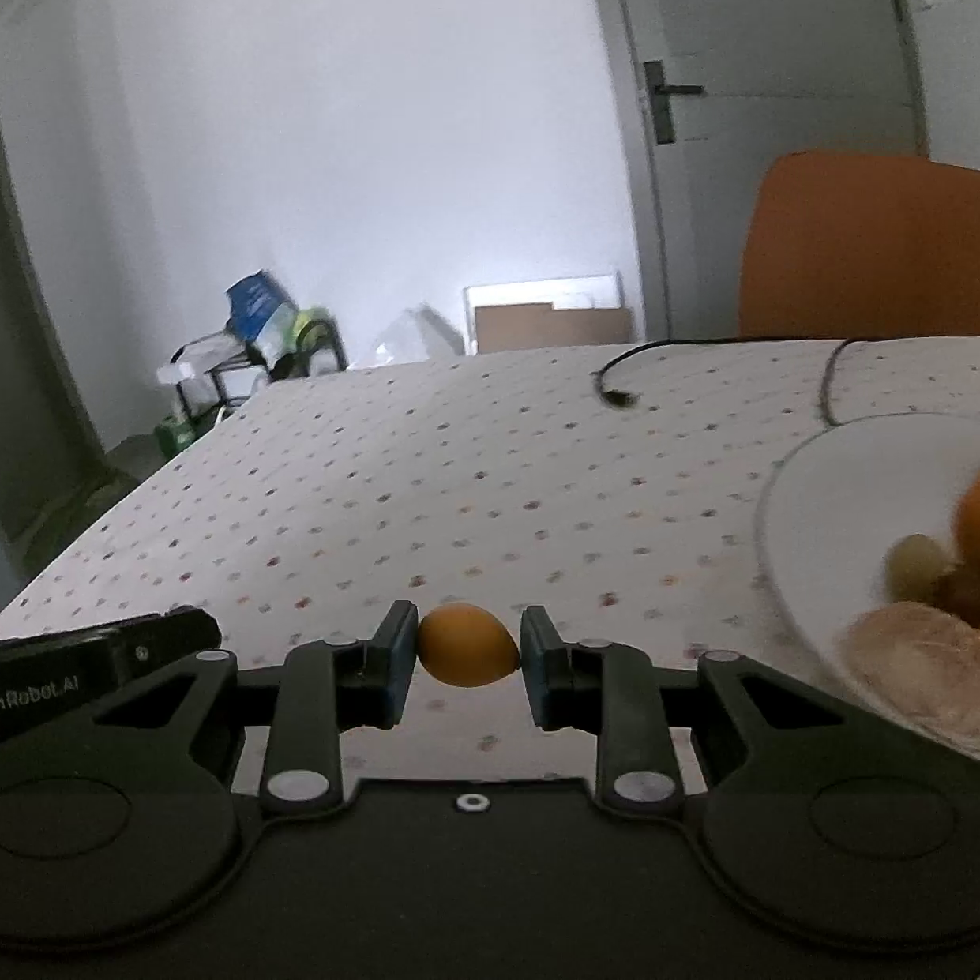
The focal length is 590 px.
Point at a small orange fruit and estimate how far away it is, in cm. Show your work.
Location: (466, 646)
Edge pixels: (468, 605), (468, 687)
Apparent size = 687 − 605 = 82 px
True size ≈ 1.8 cm
Distance from the camera = focal length × true size / apparent size = 590 × 1.8 / 82 = 13.0 cm
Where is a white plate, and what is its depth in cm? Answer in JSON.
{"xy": [870, 482], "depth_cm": 22.1}
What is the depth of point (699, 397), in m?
0.365
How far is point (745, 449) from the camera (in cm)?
30.2
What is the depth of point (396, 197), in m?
1.601
